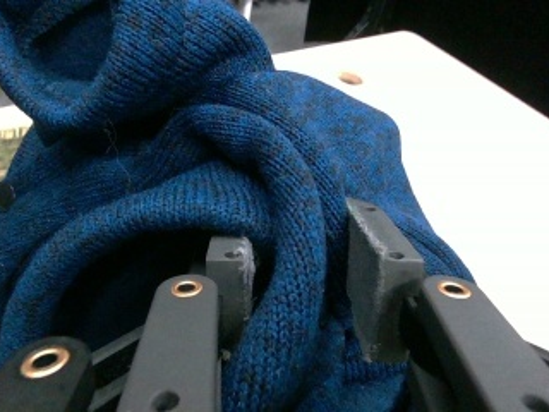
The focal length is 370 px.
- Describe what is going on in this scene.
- A dark gripper with two jaws is positioned around a fold of blue knitted fabric. The fabric is bunched up in front of a white surface, and the background at the top is mostly dark.
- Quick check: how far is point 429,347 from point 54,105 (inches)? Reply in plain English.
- They're about 4.0 in apart.
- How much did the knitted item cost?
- The photo doesn't show its price, so I can't tell.
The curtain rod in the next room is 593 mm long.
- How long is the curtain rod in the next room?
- The curtain rod in the next room is 593 mm long.
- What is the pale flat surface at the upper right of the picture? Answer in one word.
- Table
